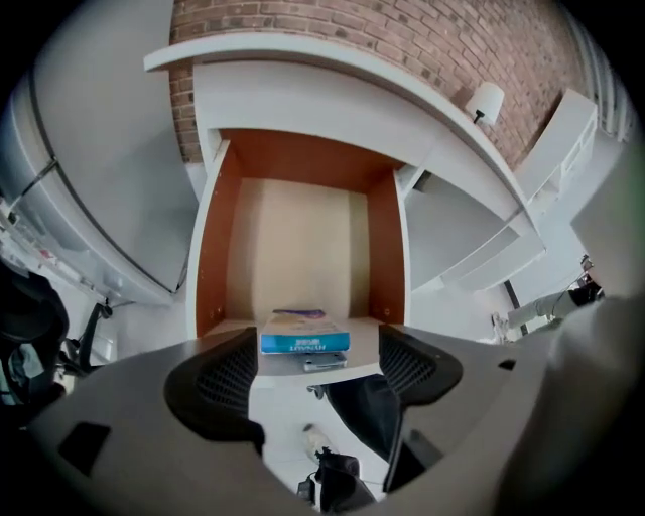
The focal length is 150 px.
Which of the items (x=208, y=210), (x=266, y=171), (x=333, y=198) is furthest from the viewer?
(x=333, y=198)

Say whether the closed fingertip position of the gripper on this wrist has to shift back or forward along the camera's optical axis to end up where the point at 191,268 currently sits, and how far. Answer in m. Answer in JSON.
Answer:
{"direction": "forward", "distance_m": 0.033}

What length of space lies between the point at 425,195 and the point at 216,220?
2.687 ft

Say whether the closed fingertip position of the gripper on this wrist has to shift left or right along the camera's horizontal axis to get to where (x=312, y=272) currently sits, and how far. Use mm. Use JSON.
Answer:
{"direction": "left", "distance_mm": 25}

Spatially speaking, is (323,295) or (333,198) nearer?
(323,295)

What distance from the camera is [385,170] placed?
0.249m

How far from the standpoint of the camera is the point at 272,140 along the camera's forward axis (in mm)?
192

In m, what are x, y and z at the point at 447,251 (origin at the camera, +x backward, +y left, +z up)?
(-0.568, -0.562, 0.023)

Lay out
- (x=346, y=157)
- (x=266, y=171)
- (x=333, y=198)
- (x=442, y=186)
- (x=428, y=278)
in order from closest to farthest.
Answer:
1. (x=346, y=157)
2. (x=266, y=171)
3. (x=333, y=198)
4. (x=442, y=186)
5. (x=428, y=278)

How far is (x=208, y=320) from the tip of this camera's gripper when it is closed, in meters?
0.171

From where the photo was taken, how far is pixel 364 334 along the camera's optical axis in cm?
19.6

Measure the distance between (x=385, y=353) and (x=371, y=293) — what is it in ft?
0.704

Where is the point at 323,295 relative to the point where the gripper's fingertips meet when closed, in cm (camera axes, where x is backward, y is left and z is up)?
(-16.0, 0.7, -1.8)

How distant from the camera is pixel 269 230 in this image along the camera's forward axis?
26.8cm

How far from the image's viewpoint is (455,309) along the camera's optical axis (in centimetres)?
74.4

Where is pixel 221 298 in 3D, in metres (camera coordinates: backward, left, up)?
(-0.212, 0.162, -0.068)

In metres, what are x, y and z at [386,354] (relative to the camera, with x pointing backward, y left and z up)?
(-0.075, -0.037, -0.056)

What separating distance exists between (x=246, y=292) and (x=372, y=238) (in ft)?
0.845

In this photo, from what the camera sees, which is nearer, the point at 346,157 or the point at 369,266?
the point at 346,157

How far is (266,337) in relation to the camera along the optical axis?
0.124m

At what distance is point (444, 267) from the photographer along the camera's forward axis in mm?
569

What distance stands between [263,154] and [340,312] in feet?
1.017

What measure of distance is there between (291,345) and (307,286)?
0.145 metres

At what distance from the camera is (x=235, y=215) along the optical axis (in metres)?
0.257

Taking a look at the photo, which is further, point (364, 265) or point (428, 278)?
point (428, 278)

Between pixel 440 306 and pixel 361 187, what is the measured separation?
0.852 m

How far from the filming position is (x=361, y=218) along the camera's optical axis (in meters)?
0.312
